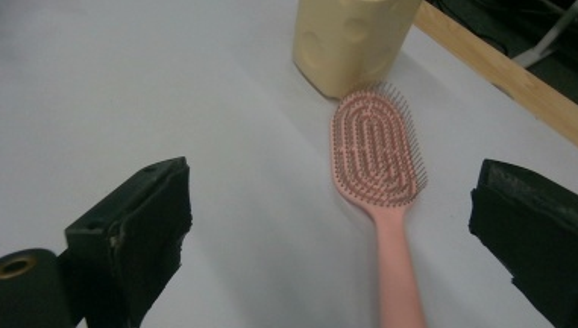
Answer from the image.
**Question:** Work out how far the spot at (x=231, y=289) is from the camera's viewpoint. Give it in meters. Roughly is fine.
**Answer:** 0.22

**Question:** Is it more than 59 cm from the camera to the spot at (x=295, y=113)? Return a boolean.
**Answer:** false

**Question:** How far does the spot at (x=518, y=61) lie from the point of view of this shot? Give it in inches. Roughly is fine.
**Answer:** 53

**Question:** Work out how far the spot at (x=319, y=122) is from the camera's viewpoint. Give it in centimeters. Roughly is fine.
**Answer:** 30

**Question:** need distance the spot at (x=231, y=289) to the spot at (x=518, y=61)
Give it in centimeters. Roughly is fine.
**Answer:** 158

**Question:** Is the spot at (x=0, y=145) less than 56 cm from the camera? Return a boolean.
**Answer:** true

